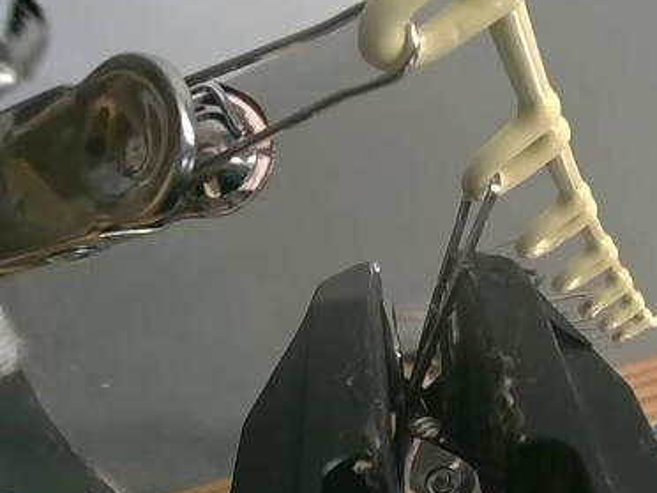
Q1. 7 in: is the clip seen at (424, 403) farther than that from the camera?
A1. no

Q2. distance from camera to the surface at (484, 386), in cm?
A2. approx. 6.9 cm

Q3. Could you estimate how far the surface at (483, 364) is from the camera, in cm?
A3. approx. 7.1 cm

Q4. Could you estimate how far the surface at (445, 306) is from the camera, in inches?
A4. approx. 3.4 in

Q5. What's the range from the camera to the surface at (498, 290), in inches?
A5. approx. 3.2 in

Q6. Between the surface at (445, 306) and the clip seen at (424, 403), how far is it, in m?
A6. approx. 0.014 m

